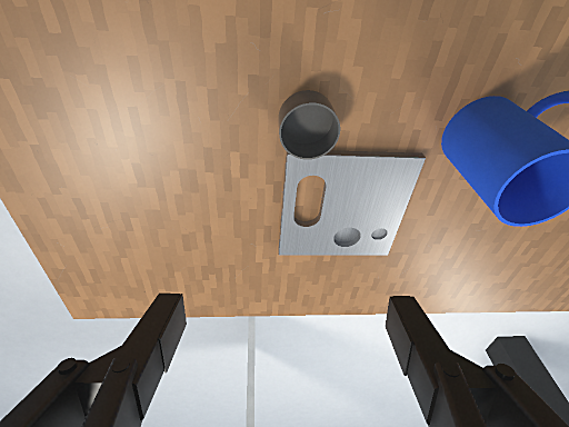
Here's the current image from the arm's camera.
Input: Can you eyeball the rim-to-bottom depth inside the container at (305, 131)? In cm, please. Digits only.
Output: 2.6
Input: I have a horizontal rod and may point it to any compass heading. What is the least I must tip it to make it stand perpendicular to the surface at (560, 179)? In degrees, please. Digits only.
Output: 0
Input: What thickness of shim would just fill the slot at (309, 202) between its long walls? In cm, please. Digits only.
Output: 3.1
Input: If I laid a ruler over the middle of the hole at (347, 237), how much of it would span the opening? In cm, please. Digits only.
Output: 3.3
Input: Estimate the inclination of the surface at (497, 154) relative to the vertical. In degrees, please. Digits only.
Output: 0
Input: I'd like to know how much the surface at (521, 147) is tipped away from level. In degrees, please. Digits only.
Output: 90
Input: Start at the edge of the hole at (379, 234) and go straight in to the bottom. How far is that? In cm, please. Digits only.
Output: 0.4
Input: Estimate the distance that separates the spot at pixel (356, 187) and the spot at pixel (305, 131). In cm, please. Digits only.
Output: 8.6
